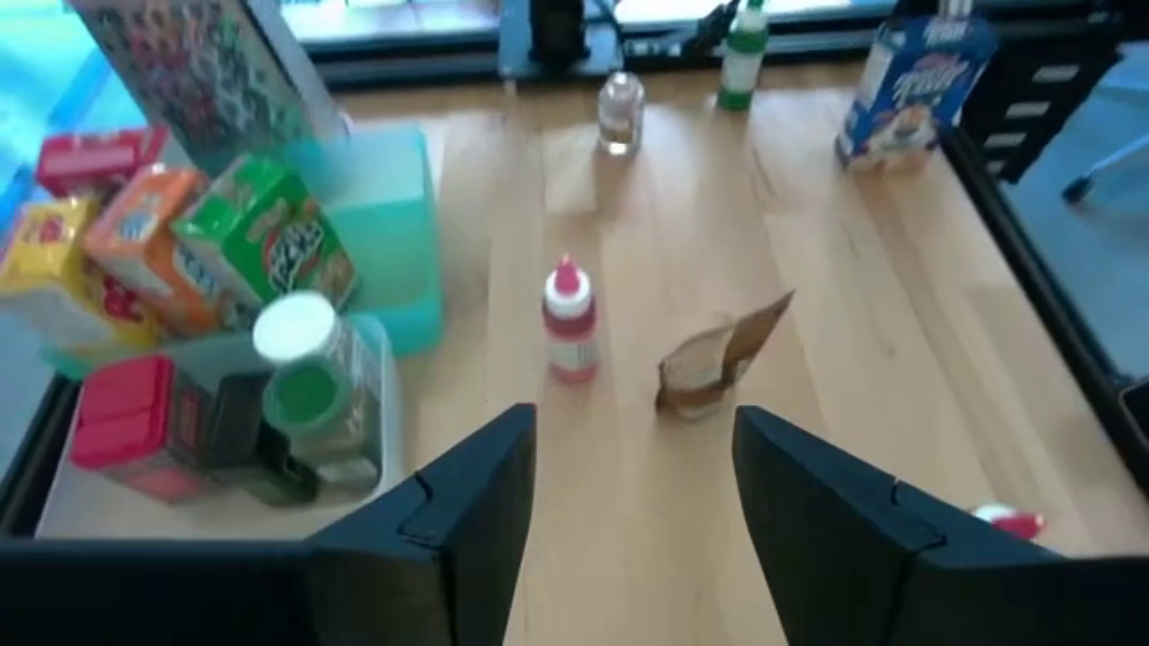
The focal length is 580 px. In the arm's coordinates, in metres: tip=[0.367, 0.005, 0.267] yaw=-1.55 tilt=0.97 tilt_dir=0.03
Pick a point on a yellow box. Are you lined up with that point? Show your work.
Yellow box: at (78, 305)
Spot straight below the gripper: (610, 638)
Offset right in the picture: about -0.305 m
Offset up in the picture: about 0.155 m
Picture right, in the arm's axes = (cos(yaw), sin(yaw)) = (cos(-1.55), sin(-1.55)) = (0.021, -1.000)
Picture up, in the arm's axes = (-sin(yaw), cos(yaw)) = (1.000, 0.021)
Move = offset right * picture right + offset up * picture up = -0.305 * (0.021, -1.000) + 0.155 * (1.000, 0.021) = (0.149, 0.308) m
New position = tip + move = (0.367, 0.005) + (0.149, 0.308) = (0.516, 0.313) m
Distance to move = sqrt(0.149^2 + 0.308^2) = 0.342 m
Lined up (within 0.02 m)? 0.342 >= 0.02, so no
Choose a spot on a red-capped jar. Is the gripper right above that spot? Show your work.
Red-capped jar: at (146, 406)
Spot straight below the gripper: (610, 638)
Offset right in the picture: about -0.261 m
Offset up in the picture: about 0.104 m
Picture right, in the arm's axes = (cos(yaw), sin(yaw)) = (cos(-1.55), sin(-1.55)) = (0.021, -1.000)
Picture up, in the arm's axes = (-sin(yaw), cos(yaw)) = (1.000, 0.021)
Move = offset right * picture right + offset up * picture up = -0.261 * (0.021, -1.000) + 0.104 * (1.000, 0.021) = (0.099, 0.263) m
New position = tip + move = (0.367, 0.005) + (0.099, 0.263) = (0.466, 0.268) m
Distance to move = sqrt(0.099^2 + 0.263^2) = 0.281 m
Lined up (within 0.02 m)? 0.281 >= 0.02, so no
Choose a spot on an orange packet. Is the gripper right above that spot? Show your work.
Orange packet: at (133, 244)
Spot straight below the gripper: (610, 638)
Offset right in the picture: about -0.272 m
Offset up in the picture: about 0.185 m
Picture right, in the arm's axes = (cos(yaw), sin(yaw)) = (cos(-1.55), sin(-1.55)) = (0.021, -1.000)
Picture up, in the arm's axes = (-sin(yaw), cos(yaw)) = (1.000, 0.021)
Move = offset right * picture right + offset up * picture up = -0.272 * (0.021, -1.000) + 0.185 * (1.000, 0.021) = (0.179, 0.276) m
New position = tip + move = (0.367, 0.005) + (0.179, 0.276) = (0.546, 0.281) m
Distance to move = sqrt(0.179^2 + 0.276^2) = 0.329 m
Lined up (within 0.02 m)? 0.329 >= 0.02, so no
